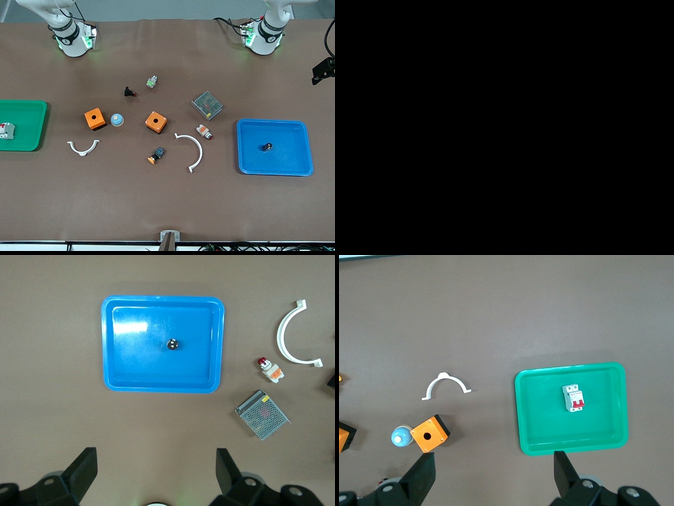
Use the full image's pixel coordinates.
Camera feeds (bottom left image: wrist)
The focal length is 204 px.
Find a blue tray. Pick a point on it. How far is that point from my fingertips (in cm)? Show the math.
Where the fingertips would meet: pixel (156, 459), depth ≈ 16.4 cm
Blue tray: pixel (157, 300), depth ≈ 54.2 cm
Forward = object depth − fingertip depth = 54.2 − 16.4 = 37.8 cm
Right of the fingertips ≈ -2.0 cm
Down from the fingertips ≈ -28.2 cm
Distance = √(forward² + right² + down²) = √(37.8² + (-2.0)² + (-28.2)²) = 47.2 cm
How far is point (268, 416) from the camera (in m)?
0.590
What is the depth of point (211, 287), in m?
0.559
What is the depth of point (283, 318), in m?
0.570
